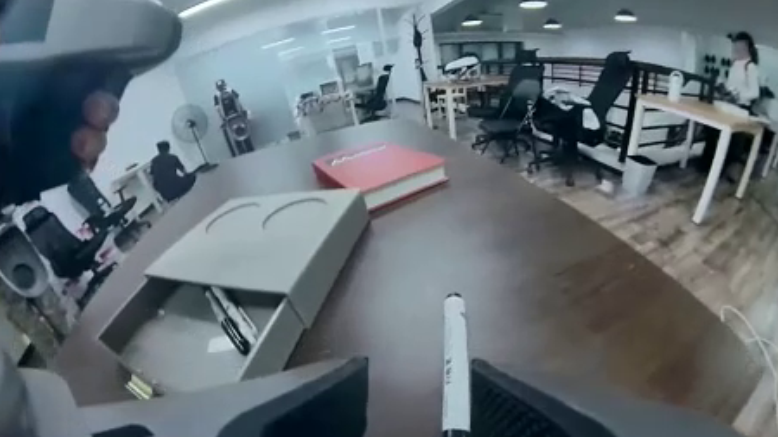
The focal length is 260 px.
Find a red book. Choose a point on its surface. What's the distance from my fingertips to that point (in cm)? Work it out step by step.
Where the fingertips would meet: pixel (402, 362), depth ≈ 10.7 cm
Red book: pixel (388, 173), depth ≈ 38.9 cm
Forward = object depth - fingertip depth = 38.9 - 10.7 = 28.2 cm
Right of the fingertips ≈ -4.0 cm
Down from the fingertips ≈ -15.4 cm
Total distance = √(forward² + right² + down²) = √(28.2² + (-4.0)² + (-15.4)²) = 32.4 cm
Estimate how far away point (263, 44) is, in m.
3.76
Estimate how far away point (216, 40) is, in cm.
341.1
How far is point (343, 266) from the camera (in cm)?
27.8
